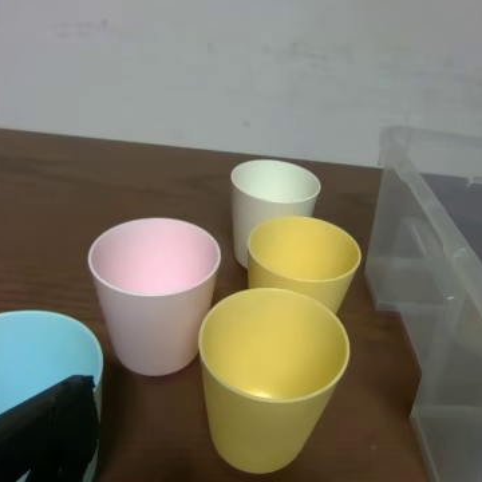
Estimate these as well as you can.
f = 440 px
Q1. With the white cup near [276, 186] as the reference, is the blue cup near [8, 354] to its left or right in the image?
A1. left

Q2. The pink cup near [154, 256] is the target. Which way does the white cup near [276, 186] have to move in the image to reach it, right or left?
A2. left

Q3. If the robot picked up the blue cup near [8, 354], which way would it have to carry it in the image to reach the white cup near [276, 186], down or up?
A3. up

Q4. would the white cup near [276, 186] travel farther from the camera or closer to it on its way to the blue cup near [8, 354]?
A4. closer

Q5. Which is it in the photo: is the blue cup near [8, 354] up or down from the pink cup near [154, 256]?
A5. down

